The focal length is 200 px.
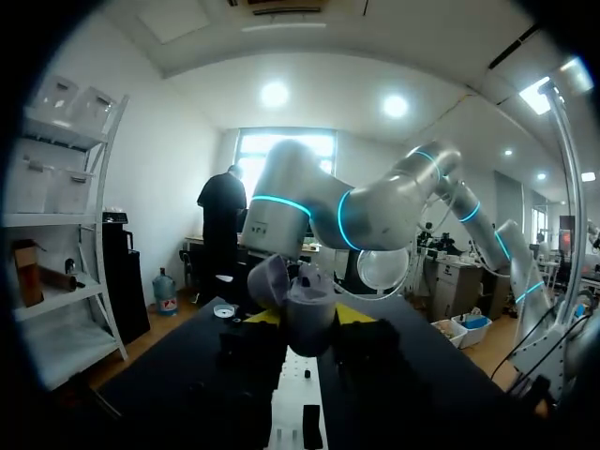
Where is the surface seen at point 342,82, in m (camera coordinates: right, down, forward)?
(0.346, -1.502, 1.596)

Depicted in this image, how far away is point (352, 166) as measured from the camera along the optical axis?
9.195ft

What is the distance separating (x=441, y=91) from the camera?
1.30 metres

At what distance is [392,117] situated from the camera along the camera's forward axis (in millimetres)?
2094

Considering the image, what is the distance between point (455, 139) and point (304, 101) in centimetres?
222.5

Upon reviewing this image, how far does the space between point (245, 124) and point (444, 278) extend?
3.28m

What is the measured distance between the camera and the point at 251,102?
203.4cm

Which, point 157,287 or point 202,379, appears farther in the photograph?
point 157,287

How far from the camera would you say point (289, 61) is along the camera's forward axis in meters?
1.31

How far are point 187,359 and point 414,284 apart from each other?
2.50 metres

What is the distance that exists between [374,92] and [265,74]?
3.787ft

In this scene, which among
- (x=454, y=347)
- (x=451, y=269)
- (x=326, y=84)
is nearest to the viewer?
(x=454, y=347)

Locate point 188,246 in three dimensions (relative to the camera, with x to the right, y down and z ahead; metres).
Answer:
(-1.524, 0.212, 2.173)

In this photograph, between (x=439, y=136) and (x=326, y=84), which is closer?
(x=326, y=84)

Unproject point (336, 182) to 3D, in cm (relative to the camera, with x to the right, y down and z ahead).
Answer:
(4.3, -7.4, 30.4)

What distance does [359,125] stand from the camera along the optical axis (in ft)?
8.08

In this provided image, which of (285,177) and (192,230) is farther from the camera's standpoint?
(192,230)

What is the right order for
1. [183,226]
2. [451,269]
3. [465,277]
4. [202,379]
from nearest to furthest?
[202,379] < [465,277] < [451,269] < [183,226]

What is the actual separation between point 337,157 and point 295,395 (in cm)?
293.6

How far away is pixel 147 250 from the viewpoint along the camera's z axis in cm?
150.7

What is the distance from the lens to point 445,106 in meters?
1.50

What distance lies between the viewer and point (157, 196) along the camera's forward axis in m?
1.61

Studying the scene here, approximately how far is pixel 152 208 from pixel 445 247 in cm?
306.2
